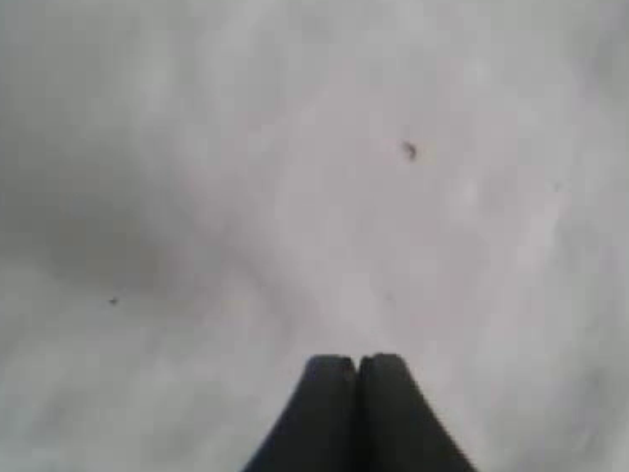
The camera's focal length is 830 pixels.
i need the depth for the spot at 123,122
Answer in cm.
14.8
How much distance lies between the spot at 69,160 and the spot at 473,461, point to point? Answer in cm.
9.2
Distance of the spot at 103,184 from camera < 7 cm? True or false?
False.
Tell me how far into the scene the spot at 473,461 sits, measured from the camera. Answer in cm.
15.6
Please tell me the depth of the spot at 533,422 as seen from the camera. Answer in cm.
15.3
distance camera the spot at 449,64
Answer in cm.
14.3
distance from camera to the spot at 268,53? Answer in cm.
14.3
